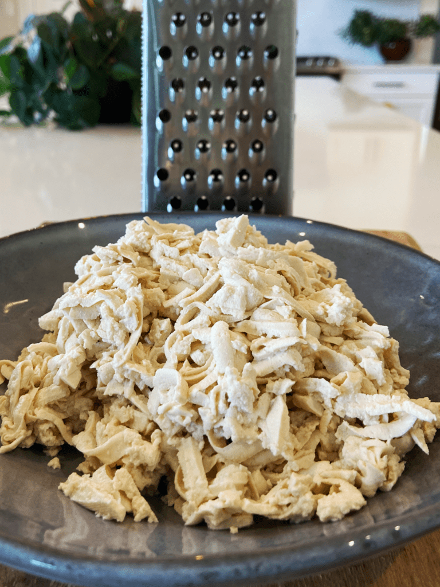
Input: What's the depth of the dark plant pot @ (116,103) in this frame? (in m)
Output: Roughly 2.29 meters from the viewpoint.
Input: what depth is the potted plant @ (393,39) at
(in m)
Output: Somewhere near 3.71 meters.
Input: Could you estimate how far the surface at (135,243) is from the camera? (in m)
Output: Its depth is about 1.45 meters.
Input: How far from the dark plant pot @ (116,103) is the potted plant @ (393,39)? (in m)
Output: Straight line: 1.87 meters.
